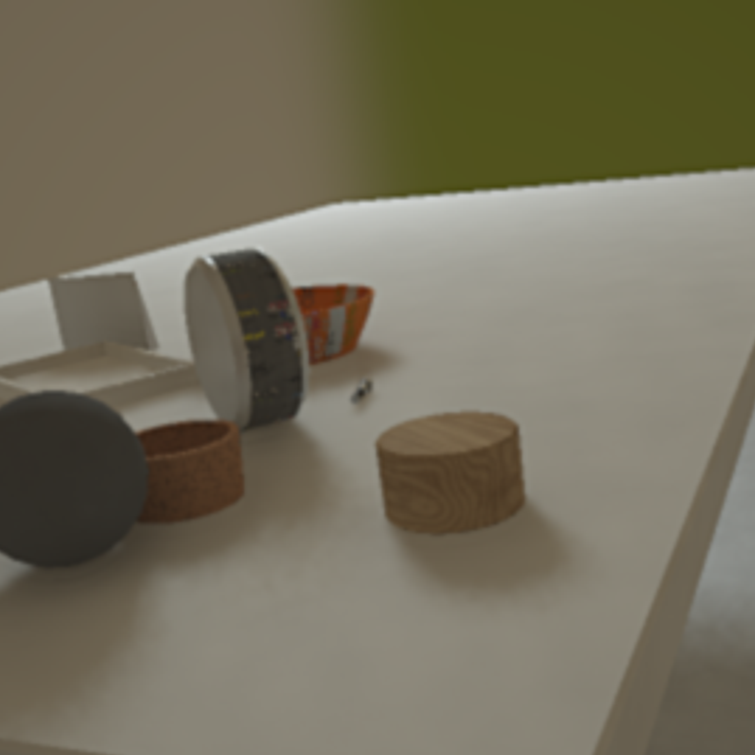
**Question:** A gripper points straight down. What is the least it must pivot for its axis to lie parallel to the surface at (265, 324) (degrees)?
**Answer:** approximately 18°

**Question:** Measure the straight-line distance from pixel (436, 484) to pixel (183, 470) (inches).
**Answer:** approximately 4.0in

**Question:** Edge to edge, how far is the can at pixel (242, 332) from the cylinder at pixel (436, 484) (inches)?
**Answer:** approximately 4.1in

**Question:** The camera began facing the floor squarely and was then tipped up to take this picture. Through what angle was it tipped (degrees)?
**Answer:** approximately 77°

